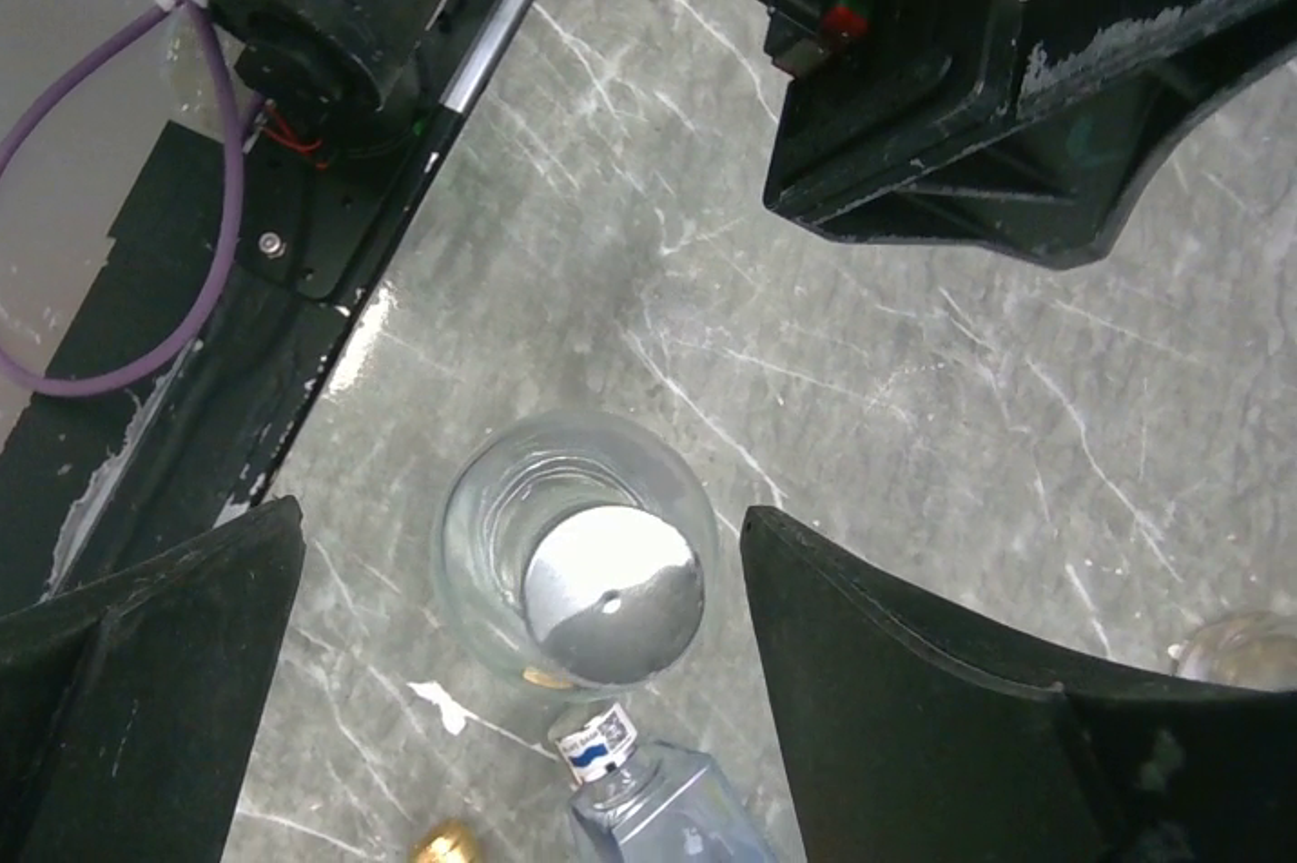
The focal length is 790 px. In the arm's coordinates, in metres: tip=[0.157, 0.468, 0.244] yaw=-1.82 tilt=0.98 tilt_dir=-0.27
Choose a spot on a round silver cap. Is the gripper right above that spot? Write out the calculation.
Round silver cap: at (615, 577)
Going straight down, the gripper lands at: (526, 515)
Gap right in the picture ~ 0.018 m
Gap up in the picture ~ -0.009 m
Picture right, in the arm's axes = (cos(yaw), sin(yaw)) = (cos(-1.82), sin(-1.82)) = (-0.247, -0.969)
Picture up, in the arm's axes = (-sin(yaw), cos(yaw)) = (0.969, -0.247)
Move = gap right * picture right + gap up * picture up = 0.018 * (-0.247, -0.969) + (-0.009) * (0.969, -0.247) = (-0.013, -0.015) m
Target = tip + move = (0.157, 0.468) + (-0.013, -0.015) = (0.144, 0.453) m
Length of the move = sqrt((-0.013)**2 + (-0.015)**2) = 0.01985 m
Lined up (within 0.02 m)? 0.01985 < 0.02, so yes
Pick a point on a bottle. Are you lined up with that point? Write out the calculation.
Bottle: at (659, 813)
Going straight down, the gripper lands at: (526, 515)
Gap right in the picture ~ 0.051 m
Gap up in the picture ~ -0.113 m
Picture right, in the arm's axes = (cos(yaw), sin(yaw)) = (cos(-1.82), sin(-1.82)) = (-0.247, -0.969)
Picture up, in the arm's axes = (-sin(yaw), cos(yaw)) = (0.969, -0.247)
Move = gap right * picture right + gap up * picture up = 0.051 * (-0.247, -0.969) + (-0.113) * (0.969, -0.247) = (-0.122, -0.022) m
Target = tip + move = (0.157, 0.468) + (-0.122, -0.022) = (0.035, 0.446) m
Length of the move = sqrt((-0.122)**2 + (-0.022)**2) = 0.124 m
Lined up (within 0.02 m)? 0.124 >= 0.02, so no
